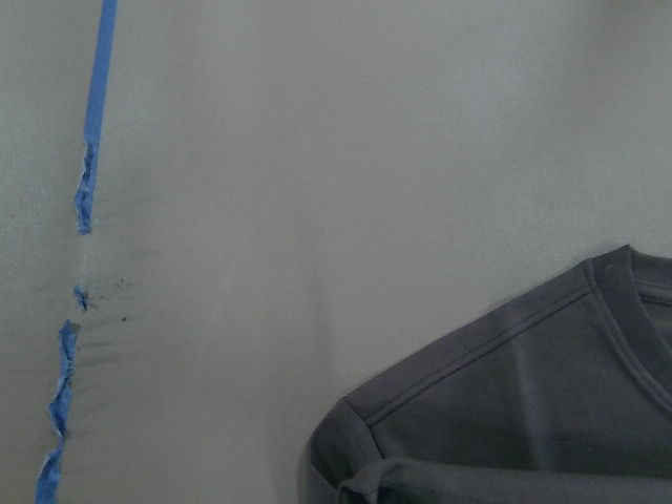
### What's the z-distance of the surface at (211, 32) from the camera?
Maybe 30.0 centimetres.

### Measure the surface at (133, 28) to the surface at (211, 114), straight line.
Approximately 8.5 centimetres.

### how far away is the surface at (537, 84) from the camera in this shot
The camera is 28.1 centimetres from the surface at (537, 84).

